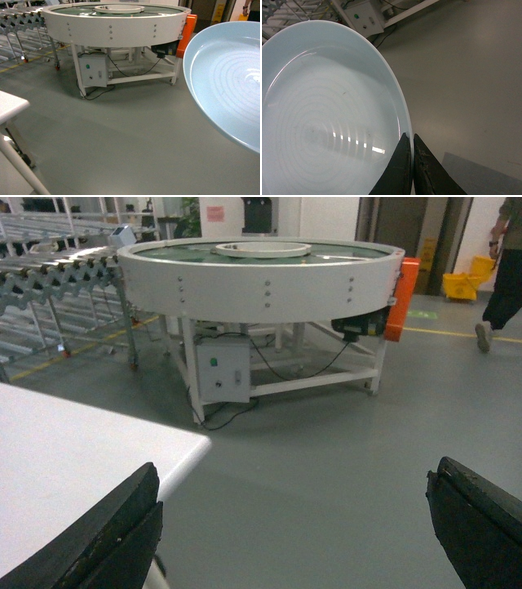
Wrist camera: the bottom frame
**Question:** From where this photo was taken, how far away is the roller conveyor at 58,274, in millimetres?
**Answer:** Close to 1665 mm.

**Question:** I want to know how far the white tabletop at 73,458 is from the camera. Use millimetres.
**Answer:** Its depth is about 435 mm.

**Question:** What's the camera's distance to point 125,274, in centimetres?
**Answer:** 157.2 cm from the camera.

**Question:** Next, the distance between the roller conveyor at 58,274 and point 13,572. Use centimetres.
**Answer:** Close to 201.6 cm.

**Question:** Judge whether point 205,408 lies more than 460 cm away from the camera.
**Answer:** no

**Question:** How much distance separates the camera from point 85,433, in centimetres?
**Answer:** Roughly 48.2 cm.

